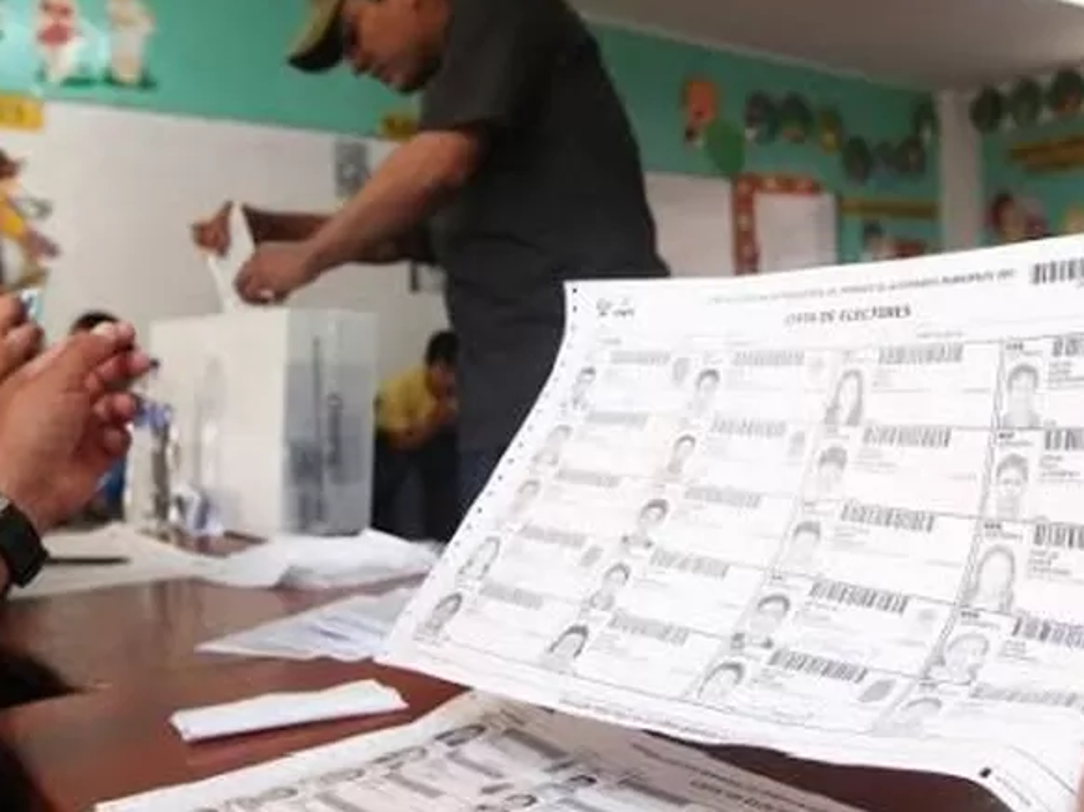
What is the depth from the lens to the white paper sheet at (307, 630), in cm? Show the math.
Edge pixels: (197, 648), (401, 614)
Physical span across the line of sight: about 15.0 cm
Span in pixels = sqrt((401 - 197)^2 + (648 - 614)^2) = 207 px
Focal length: about 1230 px
Depth = focal length * physical span / span in pixels = 1230 * 15.0 / 207 = 89.1 cm
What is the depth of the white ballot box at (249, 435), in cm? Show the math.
Edge pixels: (146, 384), (379, 384)
Physical span across the line of sight: about 30.4 cm
Span in pixels = 379 - 146 = 233 px
Depth = focal length * physical span / span in pixels = 1230 * 30.4 / 233 = 160.5 cm
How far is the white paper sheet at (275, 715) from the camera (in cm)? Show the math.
Edge pixels: (172, 727), (400, 693)
Physical span across the line of sight: about 12.5 cm
Span in pixels = sqrt((400 - 172)^2 + (727 - 693)^2) = 231 px
Depth = focal length * physical span / span in pixels = 1230 * 12.5 / 231 = 66.6 cm
